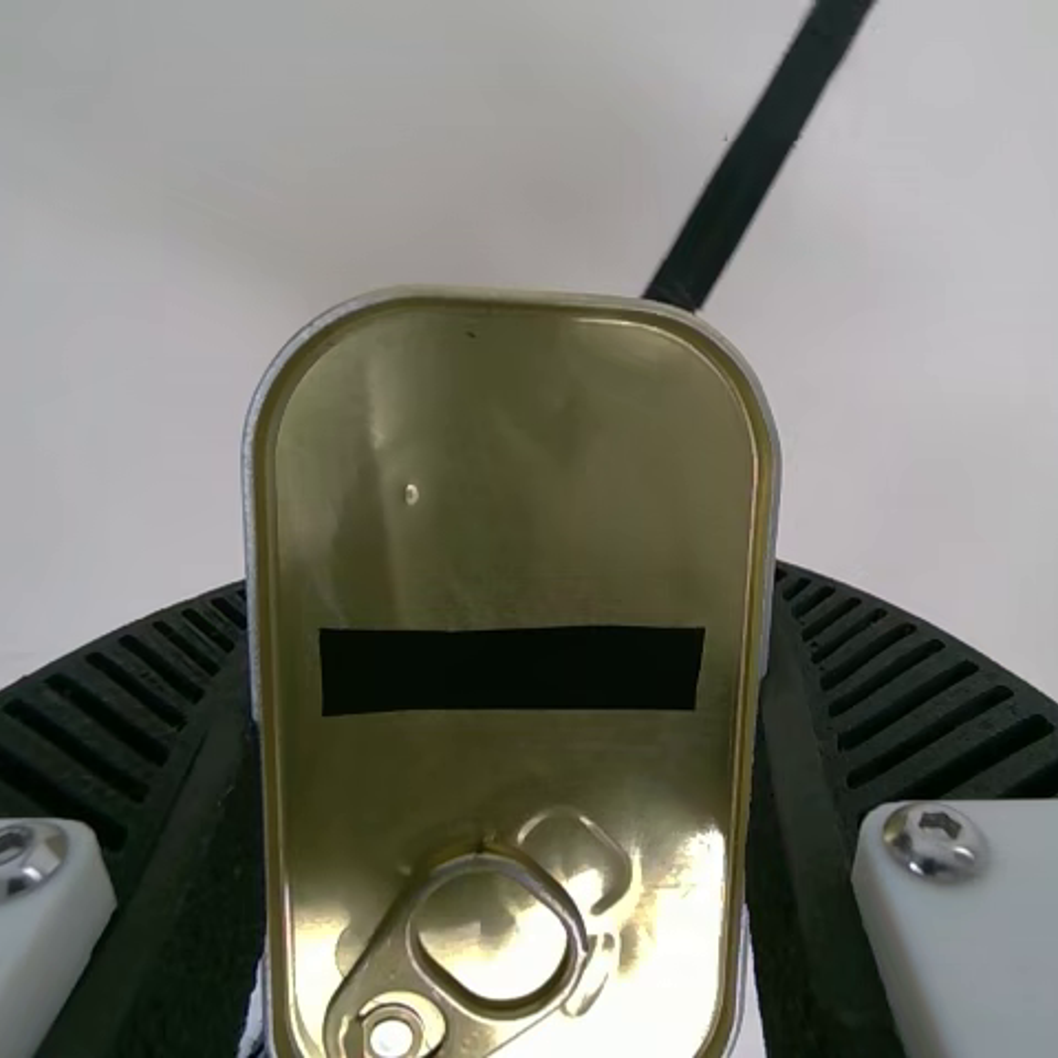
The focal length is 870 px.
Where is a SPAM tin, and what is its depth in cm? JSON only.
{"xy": [523, 508], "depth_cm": 9.2}
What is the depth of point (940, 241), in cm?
31.0
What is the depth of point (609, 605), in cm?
9.4
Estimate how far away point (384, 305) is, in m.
0.088
